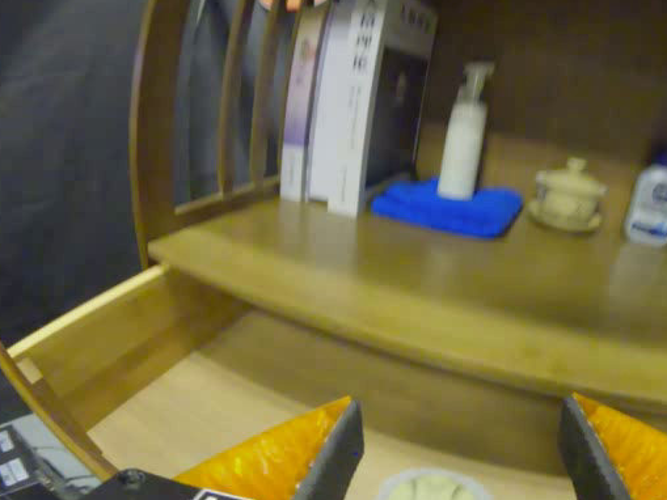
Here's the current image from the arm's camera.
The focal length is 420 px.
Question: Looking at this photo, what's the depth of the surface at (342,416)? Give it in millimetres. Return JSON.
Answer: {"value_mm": 135}

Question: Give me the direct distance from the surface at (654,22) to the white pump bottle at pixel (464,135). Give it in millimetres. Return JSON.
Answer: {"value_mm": 294}

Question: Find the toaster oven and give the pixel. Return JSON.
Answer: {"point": null}

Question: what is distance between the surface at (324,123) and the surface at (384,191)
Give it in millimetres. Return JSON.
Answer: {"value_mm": 104}

